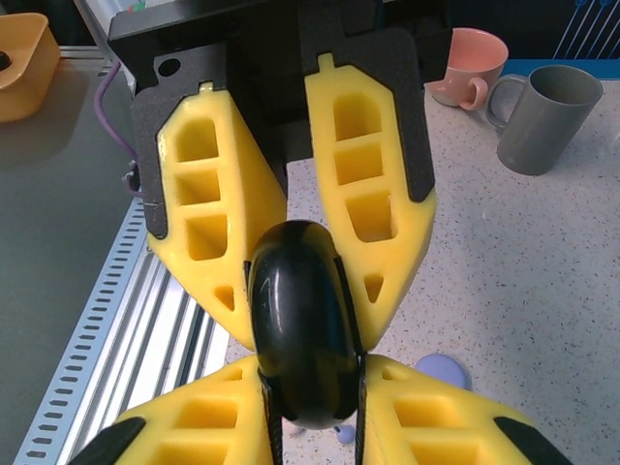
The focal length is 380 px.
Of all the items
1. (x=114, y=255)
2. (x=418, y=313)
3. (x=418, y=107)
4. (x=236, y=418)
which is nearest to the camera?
(x=236, y=418)

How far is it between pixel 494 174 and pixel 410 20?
458mm

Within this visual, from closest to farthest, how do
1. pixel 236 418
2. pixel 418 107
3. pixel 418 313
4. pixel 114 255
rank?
pixel 236 418 → pixel 418 107 → pixel 418 313 → pixel 114 255

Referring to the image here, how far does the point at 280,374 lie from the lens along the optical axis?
74 mm

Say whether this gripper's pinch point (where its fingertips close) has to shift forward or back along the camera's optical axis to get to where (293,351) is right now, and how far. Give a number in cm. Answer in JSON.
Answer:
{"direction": "back", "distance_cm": 2.1}

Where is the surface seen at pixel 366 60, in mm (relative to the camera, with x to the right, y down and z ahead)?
(13, -41, 88)

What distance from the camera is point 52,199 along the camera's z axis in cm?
52.3

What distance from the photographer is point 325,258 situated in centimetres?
7.9

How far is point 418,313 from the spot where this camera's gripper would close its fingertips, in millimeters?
336

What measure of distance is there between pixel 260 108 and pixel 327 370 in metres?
0.086

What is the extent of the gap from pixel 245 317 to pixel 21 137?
0.704 m

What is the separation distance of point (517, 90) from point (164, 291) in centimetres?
51.7

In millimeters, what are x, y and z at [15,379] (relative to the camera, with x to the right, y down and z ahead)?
(-304, 147, 386)

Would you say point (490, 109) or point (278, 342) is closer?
point (278, 342)

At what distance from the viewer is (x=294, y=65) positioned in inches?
4.41

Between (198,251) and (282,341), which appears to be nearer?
(282,341)

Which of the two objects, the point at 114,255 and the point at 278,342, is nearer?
the point at 278,342

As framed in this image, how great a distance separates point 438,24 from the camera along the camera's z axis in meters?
0.111

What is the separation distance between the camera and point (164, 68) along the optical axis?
0.100m

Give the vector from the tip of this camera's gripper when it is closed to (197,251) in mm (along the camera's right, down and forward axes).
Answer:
(-30, -31, 1)

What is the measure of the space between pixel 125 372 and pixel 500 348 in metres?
0.381

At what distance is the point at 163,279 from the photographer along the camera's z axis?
1.457 ft

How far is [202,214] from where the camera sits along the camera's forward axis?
92mm

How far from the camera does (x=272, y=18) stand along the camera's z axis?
0.098m

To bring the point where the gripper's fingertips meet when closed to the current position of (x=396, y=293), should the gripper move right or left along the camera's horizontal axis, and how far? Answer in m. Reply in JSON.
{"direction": "right", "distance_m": 0.017}

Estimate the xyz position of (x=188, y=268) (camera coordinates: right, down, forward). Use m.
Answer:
(-0.030, 0.008, 0.091)

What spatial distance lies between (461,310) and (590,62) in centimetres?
58.1
